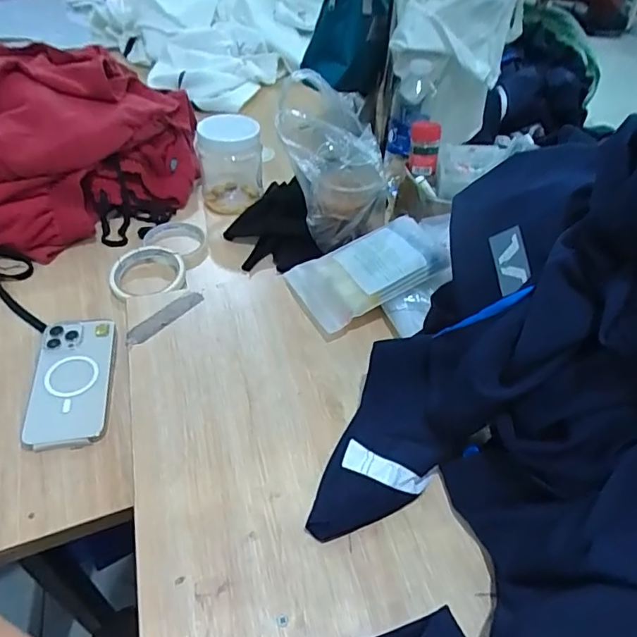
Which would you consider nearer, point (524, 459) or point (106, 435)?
point (524, 459)

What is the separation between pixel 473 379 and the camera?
1.389 ft

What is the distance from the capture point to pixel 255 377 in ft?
1.722

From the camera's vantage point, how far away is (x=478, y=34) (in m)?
0.706

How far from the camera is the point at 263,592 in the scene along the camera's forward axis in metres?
0.387

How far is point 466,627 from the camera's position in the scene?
37.5cm

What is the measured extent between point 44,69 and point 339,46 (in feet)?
1.520

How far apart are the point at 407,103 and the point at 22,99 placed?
54.3cm

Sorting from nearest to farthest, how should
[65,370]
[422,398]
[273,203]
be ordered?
[422,398]
[65,370]
[273,203]

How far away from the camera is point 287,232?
0.736m

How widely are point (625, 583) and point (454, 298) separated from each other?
25.5 cm

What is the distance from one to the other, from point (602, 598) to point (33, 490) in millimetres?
468

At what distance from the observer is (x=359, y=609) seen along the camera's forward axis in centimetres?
38.4

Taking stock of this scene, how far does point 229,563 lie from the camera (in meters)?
0.398

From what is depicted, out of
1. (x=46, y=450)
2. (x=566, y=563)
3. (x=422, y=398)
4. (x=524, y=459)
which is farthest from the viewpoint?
(x=46, y=450)

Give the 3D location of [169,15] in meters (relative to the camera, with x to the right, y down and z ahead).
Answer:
(-0.329, -0.670, 1.131)

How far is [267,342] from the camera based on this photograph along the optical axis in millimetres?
556

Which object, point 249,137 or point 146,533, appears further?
point 249,137

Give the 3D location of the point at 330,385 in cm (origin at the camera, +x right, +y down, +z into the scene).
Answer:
(1.3, 6.8, 51.9)

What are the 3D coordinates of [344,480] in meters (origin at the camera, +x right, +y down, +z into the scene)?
(0.022, 0.138, 0.438)

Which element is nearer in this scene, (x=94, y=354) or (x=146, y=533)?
(x=146, y=533)

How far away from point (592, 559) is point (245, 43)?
1.135m

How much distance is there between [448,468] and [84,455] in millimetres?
346
